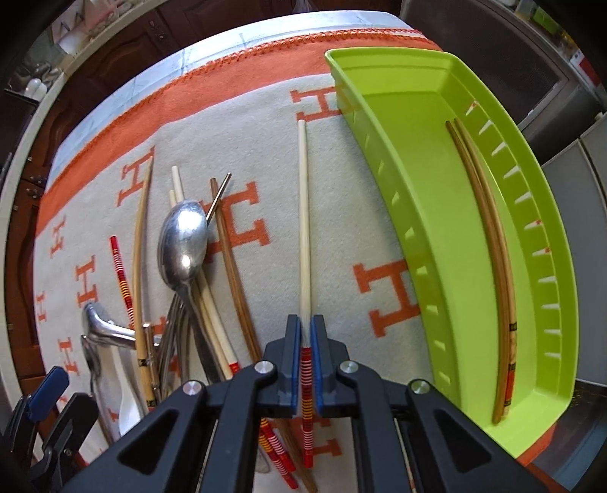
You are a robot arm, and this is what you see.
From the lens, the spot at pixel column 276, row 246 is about 13.7 cm away.
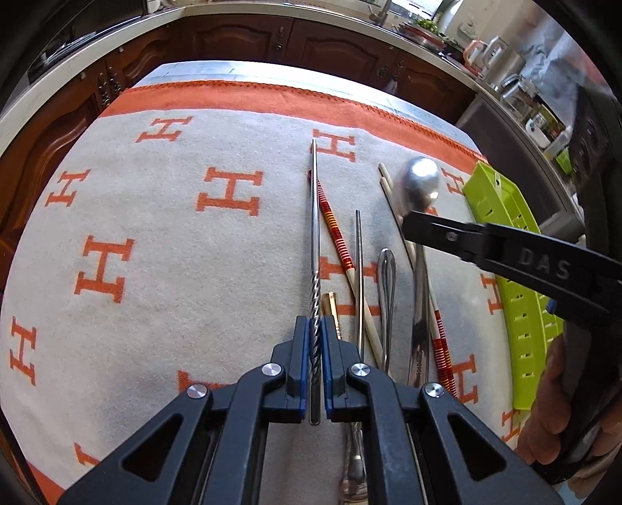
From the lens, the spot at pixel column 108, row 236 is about 12.4 cm away.
